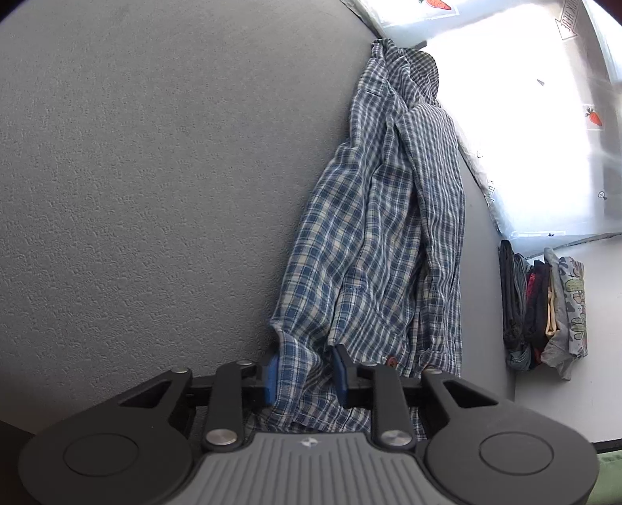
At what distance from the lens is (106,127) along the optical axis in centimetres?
10.5

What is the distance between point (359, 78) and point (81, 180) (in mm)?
342

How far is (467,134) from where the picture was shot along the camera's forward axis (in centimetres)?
66.3

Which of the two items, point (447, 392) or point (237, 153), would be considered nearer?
point (447, 392)

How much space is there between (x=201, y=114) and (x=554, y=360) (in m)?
0.860

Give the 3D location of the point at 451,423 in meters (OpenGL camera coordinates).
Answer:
(0.035, -0.041, -0.057)

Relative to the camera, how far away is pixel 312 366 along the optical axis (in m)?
0.132

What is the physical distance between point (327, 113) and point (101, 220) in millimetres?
210

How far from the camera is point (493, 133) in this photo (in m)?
0.617

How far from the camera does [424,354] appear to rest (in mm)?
218

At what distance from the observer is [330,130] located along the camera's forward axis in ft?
0.801

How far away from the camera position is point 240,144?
0.165 m

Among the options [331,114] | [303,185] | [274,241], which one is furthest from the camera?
[331,114]

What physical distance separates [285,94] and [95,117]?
0.481 feet

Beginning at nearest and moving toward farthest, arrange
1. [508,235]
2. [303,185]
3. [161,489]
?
1. [161,489]
2. [303,185]
3. [508,235]

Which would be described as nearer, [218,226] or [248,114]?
[218,226]

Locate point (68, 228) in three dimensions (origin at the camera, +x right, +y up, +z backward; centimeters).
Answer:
(-9.6, 1.2, -8.8)

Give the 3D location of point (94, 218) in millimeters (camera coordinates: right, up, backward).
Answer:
(-89, 16, -98)

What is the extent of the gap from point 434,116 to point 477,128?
40.0cm

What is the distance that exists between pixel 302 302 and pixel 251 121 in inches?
4.69

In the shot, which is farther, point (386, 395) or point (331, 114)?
point (331, 114)

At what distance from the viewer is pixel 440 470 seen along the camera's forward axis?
4.3 centimetres

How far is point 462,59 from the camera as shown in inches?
19.11
